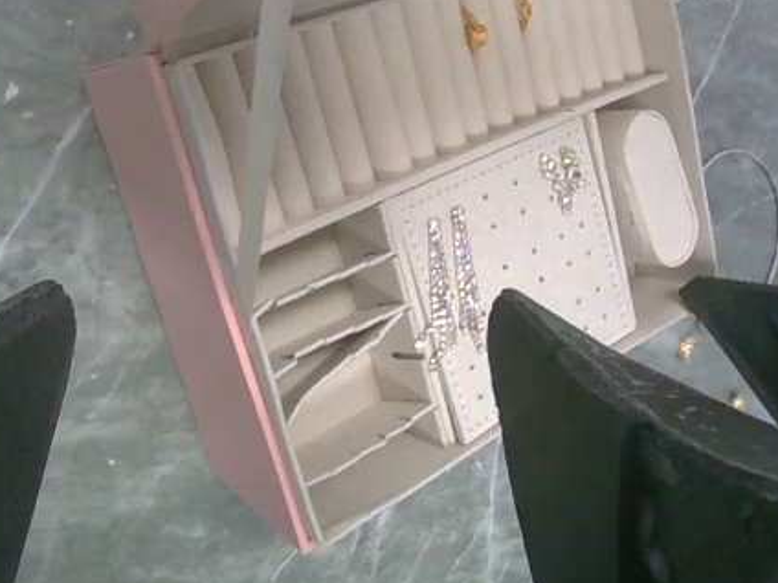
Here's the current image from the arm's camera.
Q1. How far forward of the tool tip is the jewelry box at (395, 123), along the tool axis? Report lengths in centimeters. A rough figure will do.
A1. The jewelry box at (395, 123): 12 cm.

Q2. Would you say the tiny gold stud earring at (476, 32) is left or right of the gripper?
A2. Easy: right.

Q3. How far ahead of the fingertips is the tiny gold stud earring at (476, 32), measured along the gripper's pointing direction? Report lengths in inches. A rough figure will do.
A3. Approx. 6 in.

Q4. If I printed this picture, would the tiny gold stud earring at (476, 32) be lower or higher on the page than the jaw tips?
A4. The tiny gold stud earring at (476, 32) is higher in the picture.

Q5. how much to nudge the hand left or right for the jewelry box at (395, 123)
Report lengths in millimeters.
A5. Just about 35 mm to the right.

